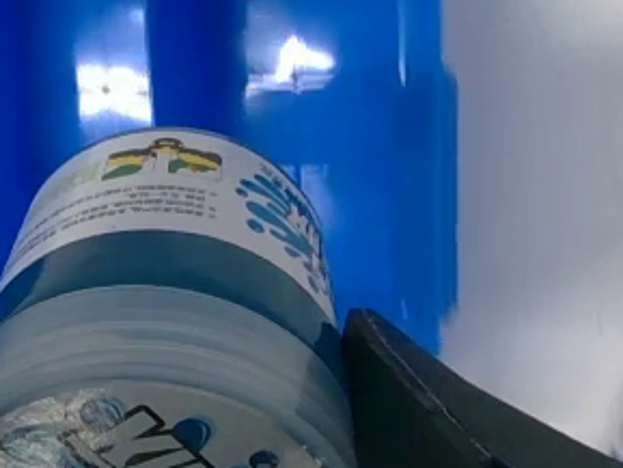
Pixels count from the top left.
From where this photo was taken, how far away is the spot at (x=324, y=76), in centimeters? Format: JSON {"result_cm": 31.8}
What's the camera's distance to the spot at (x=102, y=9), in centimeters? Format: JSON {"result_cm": 32.6}
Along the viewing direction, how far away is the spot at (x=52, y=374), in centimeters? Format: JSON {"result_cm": 10.8}
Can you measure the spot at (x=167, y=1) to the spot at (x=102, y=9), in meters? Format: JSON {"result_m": 0.058}
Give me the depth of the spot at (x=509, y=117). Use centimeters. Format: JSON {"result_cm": 31.1}
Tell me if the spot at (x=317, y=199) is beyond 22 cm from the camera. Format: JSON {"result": true}
